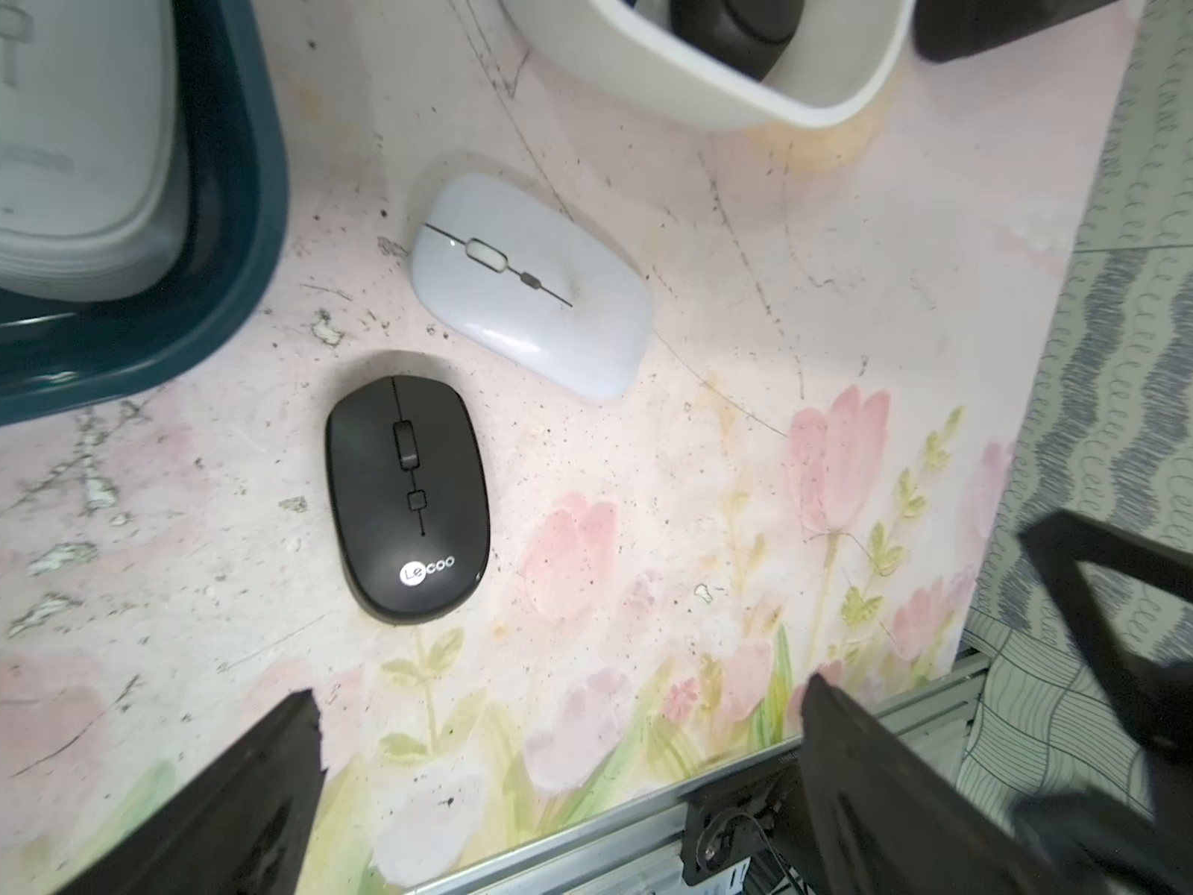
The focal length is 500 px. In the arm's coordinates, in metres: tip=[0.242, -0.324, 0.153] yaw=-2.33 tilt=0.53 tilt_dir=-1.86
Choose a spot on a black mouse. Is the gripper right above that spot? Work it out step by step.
Black mouse: at (403, 452)
Going straight down, the gripper lands at: (426, 511)
Offset right in the picture ≈ -0.006 m
Offset up in the picture ≈ 0.022 m
Picture right, in the arm's axes = (cos(yaw), sin(yaw)) = (cos(-2.33), sin(-2.33)) = (-0.688, -0.725)
Picture up, in the arm's axes = (-sin(yaw), cos(yaw)) = (0.725, -0.688)
Move = offset right · picture right + offset up · picture up = -0.006 · (-0.688, -0.725) + 0.022 · (0.725, -0.688) = (0.020, -0.011) m
New position = tip + move = (0.242, -0.324) + (0.020, -0.011) = (0.262, -0.335) m
Length of the move = √(0.020² + (-0.011)²) = 0.023 m
Lined up (within 0.02 m)? 0.023 ≥ 0.02, so no
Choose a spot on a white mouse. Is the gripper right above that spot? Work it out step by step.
White mouse: at (517, 277)
Going straight down, the gripper lands at: (426, 511)
Offset right in the picture ≈ 0.039 m
Offset up in the picture ≈ 0.081 m
Picture right, in the arm's axes = (cos(yaw), sin(yaw)) = (cos(-2.33), sin(-2.33)) = (-0.688, -0.725)
Picture up, in the arm's axes = (-sin(yaw), cos(yaw)) = (0.725, -0.688)
Move = offset right · picture right + offset up · picture up = 0.039 · (-0.688, -0.725) + 0.081 · (0.725, -0.688) = (0.032, -0.084) m
New position = tip + move = (0.242, -0.324) + (0.032, -0.084) = (0.274, -0.408) m
Length of the move = √(0.032² + (-0.084)²) = 0.090 m
Lined up (within 0.02 m)? 0.090 ≥ 0.02, so no
